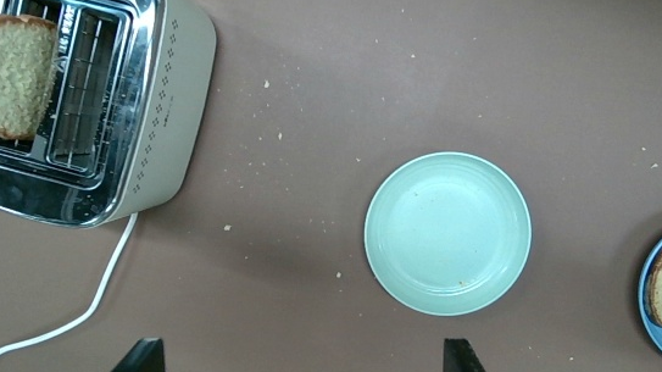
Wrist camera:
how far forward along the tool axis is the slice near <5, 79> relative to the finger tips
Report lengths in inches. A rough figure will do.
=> The along-axis distance from the fingertips to the slice near <5, 79> works out to 9 in.
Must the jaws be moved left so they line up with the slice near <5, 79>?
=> Yes.
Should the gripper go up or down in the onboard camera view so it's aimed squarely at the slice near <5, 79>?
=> In the wrist camera image, pointing straight at the slice near <5, 79> requires the gripper to move up.
